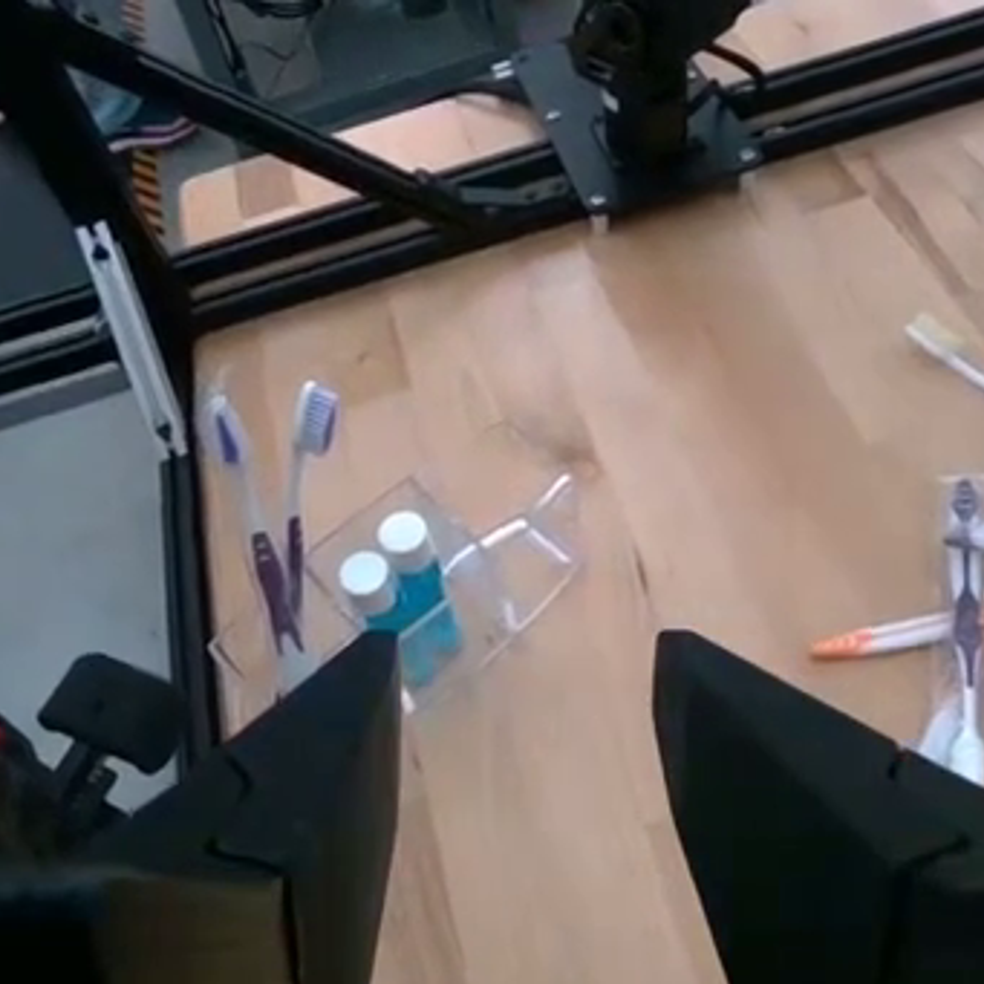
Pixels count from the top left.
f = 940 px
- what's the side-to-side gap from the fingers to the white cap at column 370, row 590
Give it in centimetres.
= 4.7 left
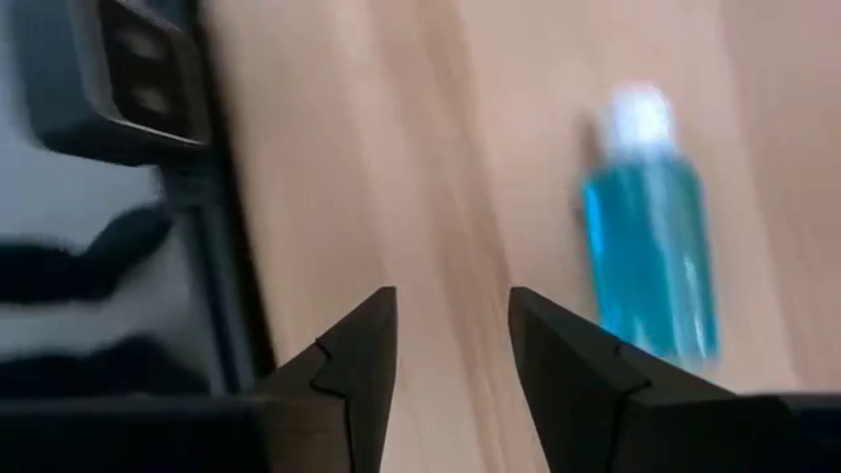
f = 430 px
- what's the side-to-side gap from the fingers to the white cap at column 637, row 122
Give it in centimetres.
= 6.4 right
